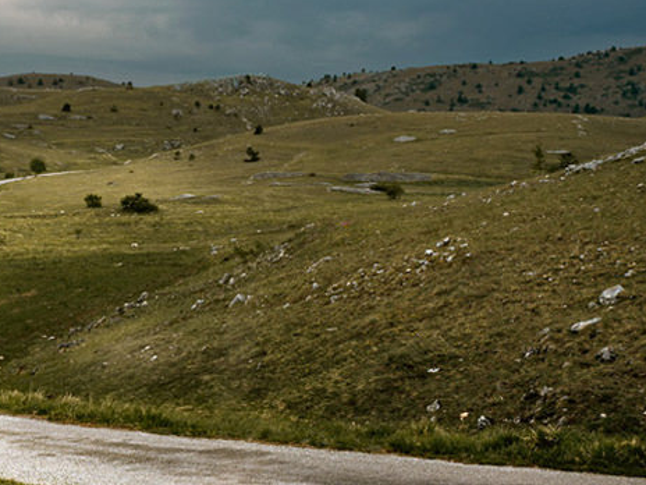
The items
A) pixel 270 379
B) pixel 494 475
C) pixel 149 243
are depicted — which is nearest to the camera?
pixel 494 475

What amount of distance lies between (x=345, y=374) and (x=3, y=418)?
8318mm

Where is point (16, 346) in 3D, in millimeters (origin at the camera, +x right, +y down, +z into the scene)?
(-12105, 4129, 32187)

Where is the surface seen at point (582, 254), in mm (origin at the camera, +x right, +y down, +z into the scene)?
(6232, 207, 26448)

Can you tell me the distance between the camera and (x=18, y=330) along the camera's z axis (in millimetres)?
34546

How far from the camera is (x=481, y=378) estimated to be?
66.9 ft

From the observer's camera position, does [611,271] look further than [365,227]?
No

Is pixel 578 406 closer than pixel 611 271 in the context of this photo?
Yes

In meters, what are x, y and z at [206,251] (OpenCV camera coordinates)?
(-6.96, 0.50, 47.99)

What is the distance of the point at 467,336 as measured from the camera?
22.5 m

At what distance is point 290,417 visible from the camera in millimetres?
20097

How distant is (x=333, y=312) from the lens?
2622 cm

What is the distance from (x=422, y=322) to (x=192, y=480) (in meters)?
10.3

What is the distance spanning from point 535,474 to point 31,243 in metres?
42.9

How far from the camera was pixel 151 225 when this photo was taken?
57.4m

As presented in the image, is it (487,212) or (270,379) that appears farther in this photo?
(487,212)

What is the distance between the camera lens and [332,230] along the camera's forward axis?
38960mm

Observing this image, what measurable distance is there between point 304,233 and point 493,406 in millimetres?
22423

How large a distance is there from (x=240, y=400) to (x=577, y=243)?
11129 millimetres

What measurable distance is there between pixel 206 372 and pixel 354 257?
31.5 ft

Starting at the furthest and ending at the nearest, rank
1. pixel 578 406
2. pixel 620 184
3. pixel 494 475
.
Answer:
pixel 620 184, pixel 578 406, pixel 494 475

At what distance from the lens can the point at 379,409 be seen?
2013 centimetres

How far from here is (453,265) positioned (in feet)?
92.3
